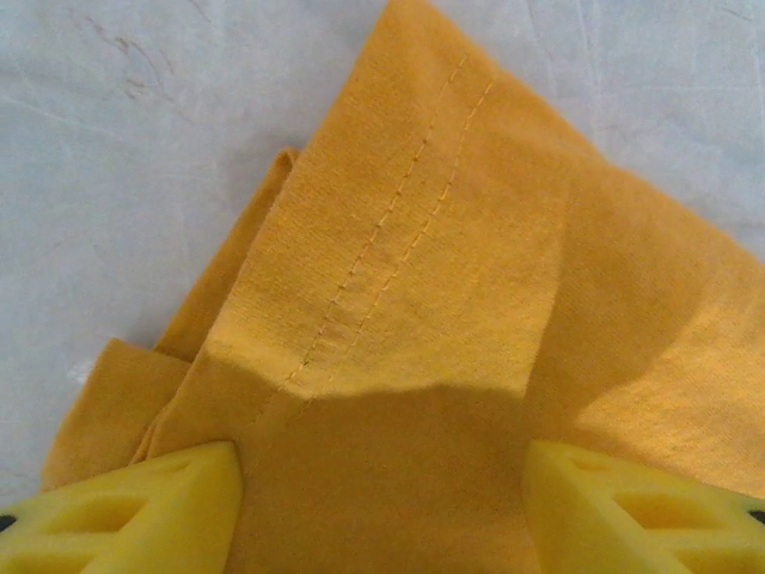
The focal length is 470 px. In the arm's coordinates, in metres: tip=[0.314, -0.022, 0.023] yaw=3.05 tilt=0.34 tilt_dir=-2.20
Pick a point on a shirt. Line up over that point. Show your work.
Shirt: pixel (456, 263)
Spot straight below the gripper: (377, 460)
Error right in the image ≈ 0.014 m
Error up in the image ≈ 0.040 m
Image right, in the arm's axes = (cos(yaw), sin(yaw)) = (cos(3.05), sin(3.05)) = (-0.996, 0.091)
Image up, in the arm's axes = (-sin(yaw), cos(yaw)) = (-0.091, -0.996)
Move = error right * image right + error up * image up = 0.014 * (-0.996, 0.091) + 0.040 * (-0.091, -0.996) = (-0.018, -0.039) m
New position = tip + move = (0.314, -0.022) + (-0.018, -0.039) = (0.296, -0.061) m
Length of the move = sqrt((-0.018)^2 + (-0.039)^2) = 0.043 m
Lined up already (within 0.02 m)? 0.043 >= 0.02, so no
